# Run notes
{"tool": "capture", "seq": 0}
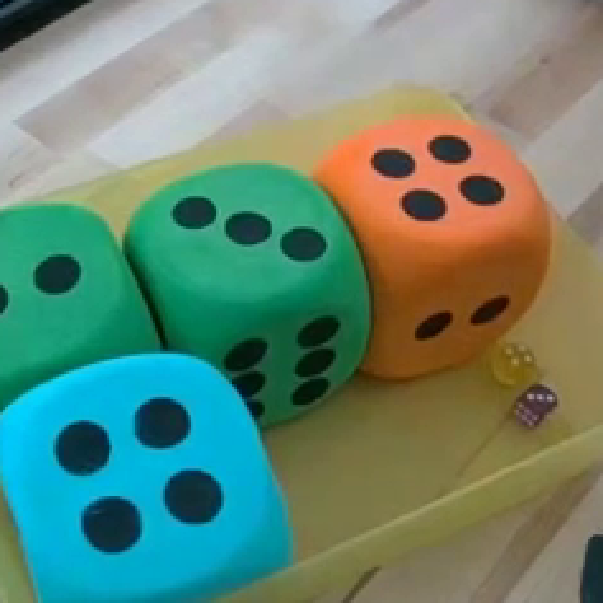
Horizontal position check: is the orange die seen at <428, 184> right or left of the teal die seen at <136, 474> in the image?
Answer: right
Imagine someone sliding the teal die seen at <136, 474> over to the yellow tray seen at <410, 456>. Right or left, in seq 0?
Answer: right
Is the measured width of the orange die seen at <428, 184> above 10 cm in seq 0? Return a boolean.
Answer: False
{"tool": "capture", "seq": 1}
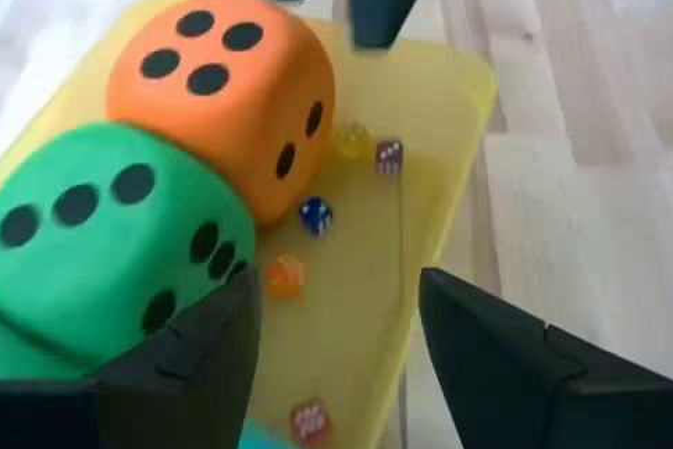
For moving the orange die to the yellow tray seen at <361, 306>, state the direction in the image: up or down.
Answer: down
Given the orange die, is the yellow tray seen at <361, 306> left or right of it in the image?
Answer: right
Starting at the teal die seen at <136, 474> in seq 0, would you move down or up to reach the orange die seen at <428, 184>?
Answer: up
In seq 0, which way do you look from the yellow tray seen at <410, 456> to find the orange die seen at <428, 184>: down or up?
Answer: up
